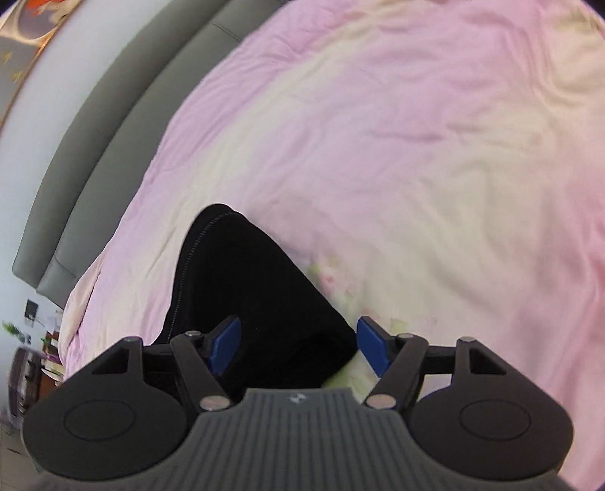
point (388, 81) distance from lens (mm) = 292
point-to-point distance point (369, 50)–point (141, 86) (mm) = 953
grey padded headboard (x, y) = (95, 132)
